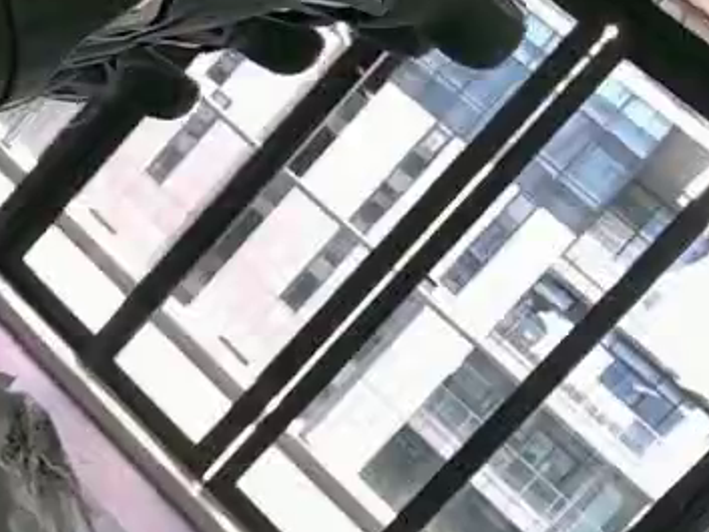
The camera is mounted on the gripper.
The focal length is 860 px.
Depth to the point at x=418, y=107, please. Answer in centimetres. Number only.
314
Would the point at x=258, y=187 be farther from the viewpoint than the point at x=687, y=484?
Yes
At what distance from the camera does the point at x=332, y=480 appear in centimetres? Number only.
308
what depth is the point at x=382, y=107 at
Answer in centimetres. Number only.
317
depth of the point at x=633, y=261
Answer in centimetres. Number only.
290
